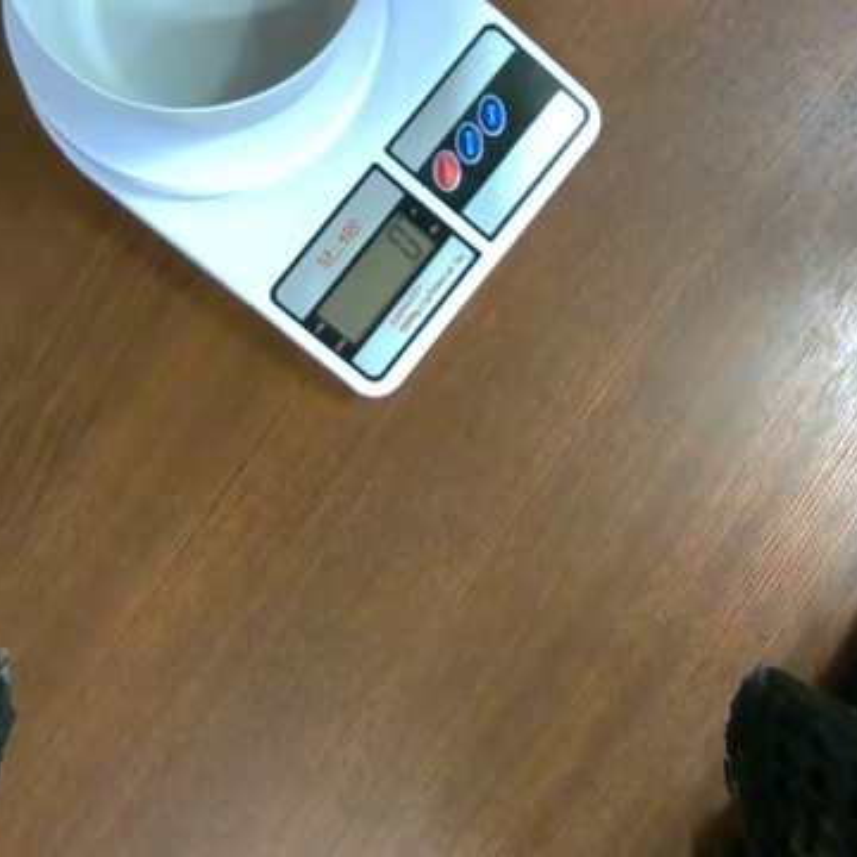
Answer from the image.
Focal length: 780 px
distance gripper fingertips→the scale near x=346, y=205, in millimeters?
About 240mm.
